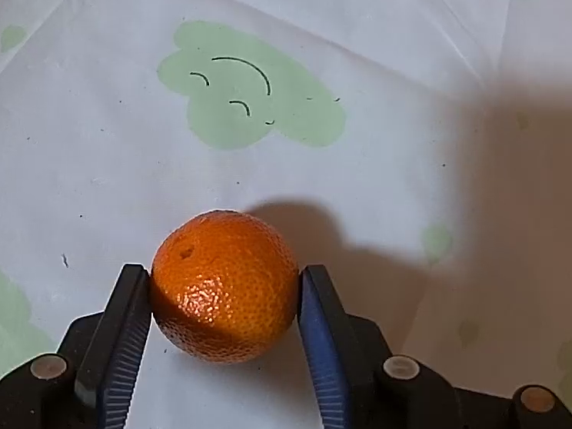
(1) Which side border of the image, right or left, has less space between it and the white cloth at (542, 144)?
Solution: right
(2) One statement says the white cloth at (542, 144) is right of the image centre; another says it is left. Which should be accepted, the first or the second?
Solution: the first
